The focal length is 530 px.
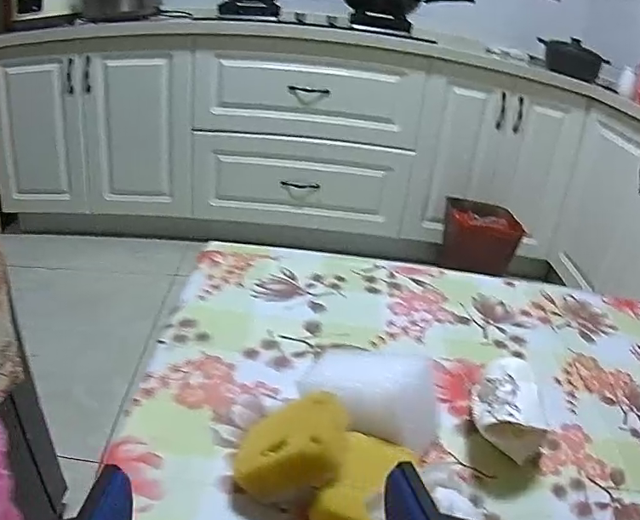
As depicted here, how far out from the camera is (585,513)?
293 mm

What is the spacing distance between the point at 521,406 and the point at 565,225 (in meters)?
1.64

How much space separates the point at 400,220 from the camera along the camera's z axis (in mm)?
1801

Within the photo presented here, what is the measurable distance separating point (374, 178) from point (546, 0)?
3.910 ft

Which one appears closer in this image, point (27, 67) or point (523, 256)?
point (27, 67)

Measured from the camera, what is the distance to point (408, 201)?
5.804 ft

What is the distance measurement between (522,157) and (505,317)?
4.465 feet

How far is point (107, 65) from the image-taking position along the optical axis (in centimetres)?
152.7

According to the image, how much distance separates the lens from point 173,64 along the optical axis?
154.1 cm

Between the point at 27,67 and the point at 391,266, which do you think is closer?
the point at 391,266

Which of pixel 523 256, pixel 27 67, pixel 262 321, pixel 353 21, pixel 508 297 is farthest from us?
pixel 523 256

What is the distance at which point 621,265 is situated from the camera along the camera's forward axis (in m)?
1.38

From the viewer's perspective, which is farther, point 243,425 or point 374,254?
point 374,254

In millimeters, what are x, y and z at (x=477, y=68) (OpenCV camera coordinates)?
(508, -623, 1560)

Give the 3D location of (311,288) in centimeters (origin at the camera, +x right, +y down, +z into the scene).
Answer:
(-0.8, 2.7, 50.2)

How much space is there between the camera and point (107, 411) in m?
1.10

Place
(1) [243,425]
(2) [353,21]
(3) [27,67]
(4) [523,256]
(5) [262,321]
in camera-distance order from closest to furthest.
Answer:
1. (1) [243,425]
2. (5) [262,321]
3. (3) [27,67]
4. (2) [353,21]
5. (4) [523,256]

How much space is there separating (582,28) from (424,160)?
111.3 cm

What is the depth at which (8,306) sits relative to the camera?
1.889ft

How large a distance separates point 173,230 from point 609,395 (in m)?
1.64

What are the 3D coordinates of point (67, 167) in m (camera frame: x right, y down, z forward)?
(-0.870, -0.354, 1.682)

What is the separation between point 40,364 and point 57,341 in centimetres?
10.1

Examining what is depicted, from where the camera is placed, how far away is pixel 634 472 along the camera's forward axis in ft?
1.08
